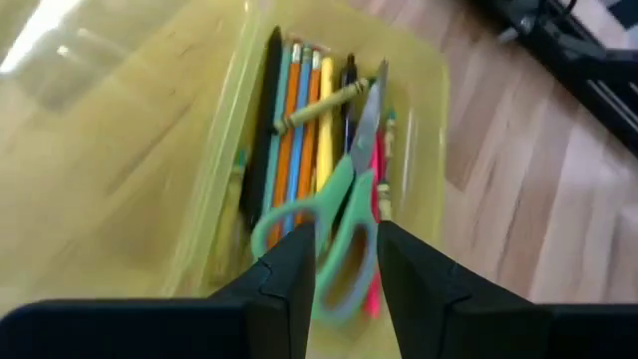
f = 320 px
Question: Sideways distance, fingertips to the green-handled scissors at <357, 204>?
Answer: 12 millimeters to the right

Question: How far ahead, along the approach direction, is the green-handled scissors at <357, 204> from the gripper fingers?
Answer: 91 millimeters

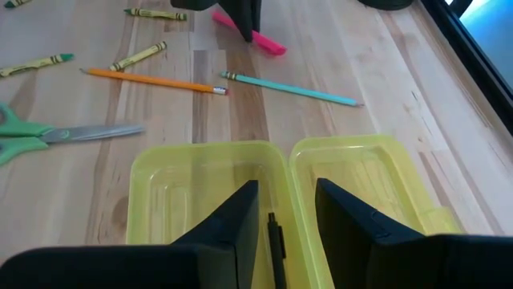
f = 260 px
Question: Sideways distance, fingertips to the scissors at <55, 137>?
Answer: 230 millimeters to the left

Question: How far ahead, along the approach direction, is the scissors at <55, 137> from the gripper fingers?
Answer: 162 millimeters

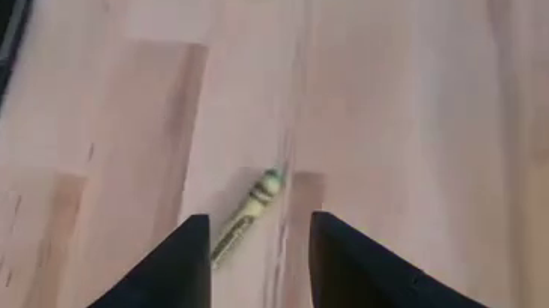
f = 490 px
Question: How far ahead, along the approach direction, is the green crayon at <245, 223> from the gripper fingers?
Answer: 74 millimeters

